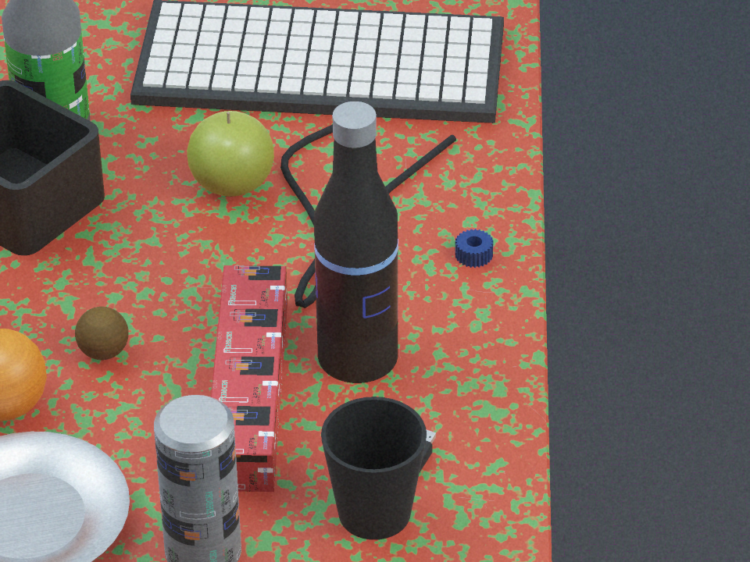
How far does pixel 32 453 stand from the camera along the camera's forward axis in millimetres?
1958

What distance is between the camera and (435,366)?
6.680 ft

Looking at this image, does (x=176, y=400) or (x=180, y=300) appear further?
(x=180, y=300)

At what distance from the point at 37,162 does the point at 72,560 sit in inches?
17.28

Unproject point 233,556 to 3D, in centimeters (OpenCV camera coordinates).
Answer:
(-9.7, 18.9, 188.0)

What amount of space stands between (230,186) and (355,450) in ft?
1.032

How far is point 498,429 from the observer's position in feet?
6.521

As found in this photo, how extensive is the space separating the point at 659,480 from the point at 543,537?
106.8cm

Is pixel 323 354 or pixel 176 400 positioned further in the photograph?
pixel 323 354

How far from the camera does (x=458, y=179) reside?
7.194 feet

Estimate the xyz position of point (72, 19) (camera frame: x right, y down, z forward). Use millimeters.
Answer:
(-238, -206, 2157)

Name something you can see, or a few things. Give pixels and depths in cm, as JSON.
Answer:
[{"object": "box", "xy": [252, 366], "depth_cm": 198.2}, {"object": "bin", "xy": [44, 168], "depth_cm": 210.1}]

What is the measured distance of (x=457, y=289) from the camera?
2.097m

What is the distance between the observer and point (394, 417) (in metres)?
1.903

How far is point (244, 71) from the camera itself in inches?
89.37

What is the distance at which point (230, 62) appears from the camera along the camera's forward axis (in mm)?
2279

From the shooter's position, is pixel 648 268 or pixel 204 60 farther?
pixel 648 268

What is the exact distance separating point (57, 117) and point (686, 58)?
150.2 centimetres
